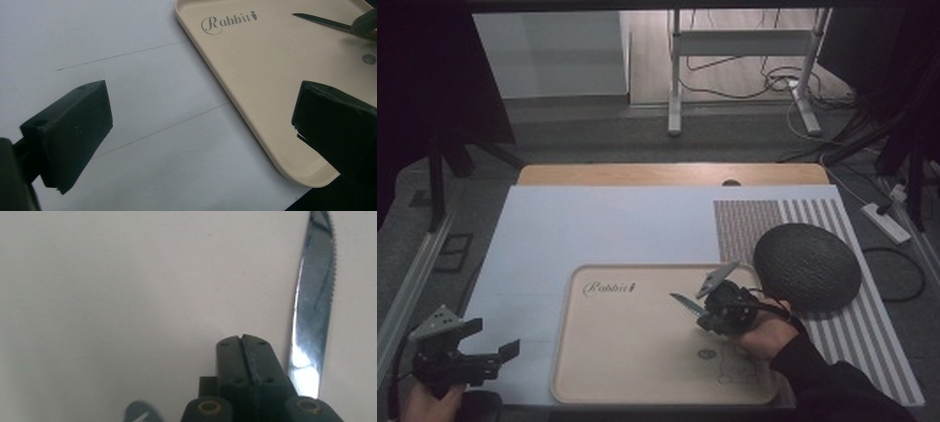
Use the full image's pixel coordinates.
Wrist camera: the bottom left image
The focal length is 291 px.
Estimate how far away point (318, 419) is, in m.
0.066
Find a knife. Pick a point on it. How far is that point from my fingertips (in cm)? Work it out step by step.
Where the fingertips would meet: at (236, 365), depth ≈ 11.2 cm
Knife: at (313, 309), depth ≈ 12.4 cm
Ahead = object depth - fingertip depth = 12.4 - 11.2 = 1.2 cm
Right of the fingertips ≈ 3.4 cm
Down from the fingertips ≈ -2.3 cm
Total distance = sqrt(ahead^2 + right^2 + down^2) = sqrt(1.2^2 + 3.4^2 + (-2.3)^2) = 4.3 cm
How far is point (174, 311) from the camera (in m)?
0.129
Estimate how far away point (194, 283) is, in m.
0.130
